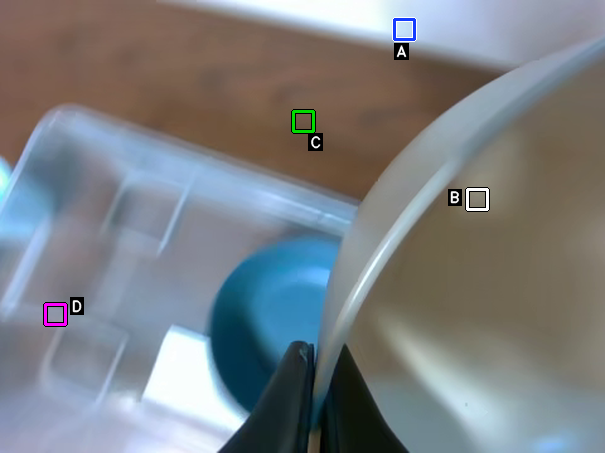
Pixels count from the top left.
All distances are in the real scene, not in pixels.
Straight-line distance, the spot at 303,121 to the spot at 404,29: fifteen centimetres.
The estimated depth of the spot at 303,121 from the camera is forty-eight centimetres.
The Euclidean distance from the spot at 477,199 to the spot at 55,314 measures forty-eight centimetres.
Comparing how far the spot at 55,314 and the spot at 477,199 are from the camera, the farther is the spot at 55,314.
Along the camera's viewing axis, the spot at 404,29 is forty-five centimetres out.
